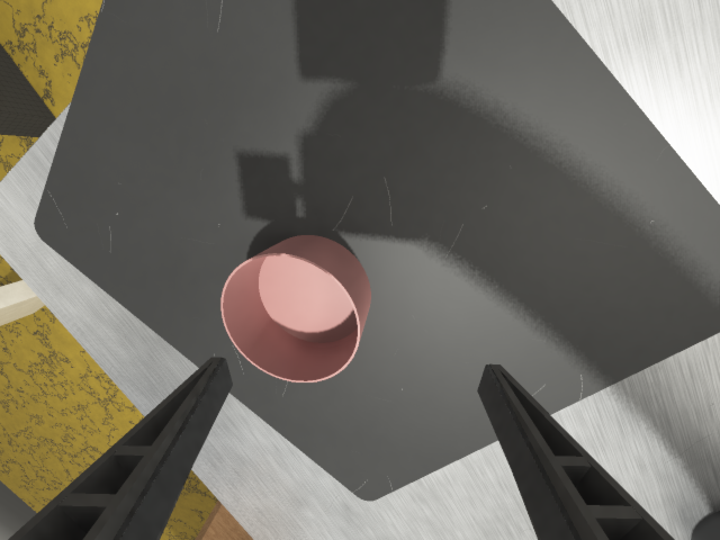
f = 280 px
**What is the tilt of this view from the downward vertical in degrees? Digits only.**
23

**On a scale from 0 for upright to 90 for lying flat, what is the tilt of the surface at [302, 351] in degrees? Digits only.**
1

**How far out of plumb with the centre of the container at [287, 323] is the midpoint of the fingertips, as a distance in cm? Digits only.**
5.6

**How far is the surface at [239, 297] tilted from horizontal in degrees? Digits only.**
90

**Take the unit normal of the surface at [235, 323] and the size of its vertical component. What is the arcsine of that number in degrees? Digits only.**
0

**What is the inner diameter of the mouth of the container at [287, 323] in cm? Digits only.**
8.1

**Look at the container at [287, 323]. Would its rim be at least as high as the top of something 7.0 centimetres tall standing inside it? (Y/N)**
N.

